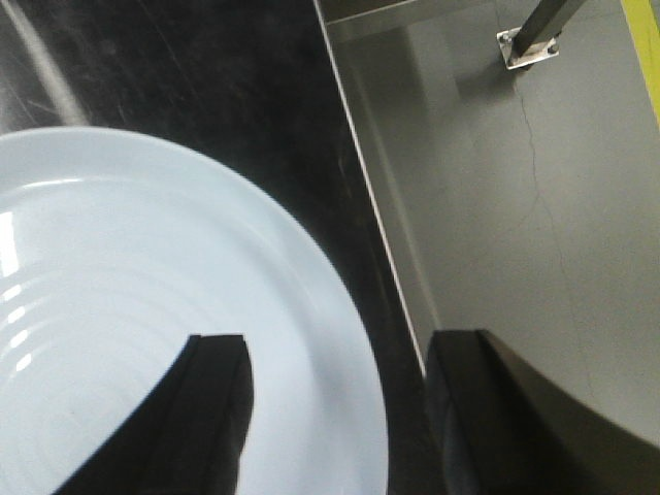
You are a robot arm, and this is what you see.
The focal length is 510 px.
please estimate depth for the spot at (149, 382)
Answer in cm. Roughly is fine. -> Roughly 16 cm from the viewpoint.
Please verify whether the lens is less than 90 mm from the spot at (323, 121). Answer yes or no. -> no
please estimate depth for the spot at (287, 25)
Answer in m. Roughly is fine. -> 0.18 m.
